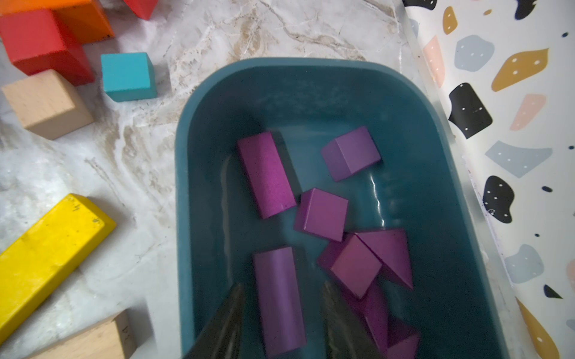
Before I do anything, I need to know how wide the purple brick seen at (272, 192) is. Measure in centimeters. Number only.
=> 2.7
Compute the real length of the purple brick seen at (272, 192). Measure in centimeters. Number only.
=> 5.8
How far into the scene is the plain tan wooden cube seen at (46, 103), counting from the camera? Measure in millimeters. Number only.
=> 126
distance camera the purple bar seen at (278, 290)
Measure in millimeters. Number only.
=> 136
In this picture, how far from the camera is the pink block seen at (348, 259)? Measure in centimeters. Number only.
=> 13.8
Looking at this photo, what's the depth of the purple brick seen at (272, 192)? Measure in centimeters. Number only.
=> 14.9
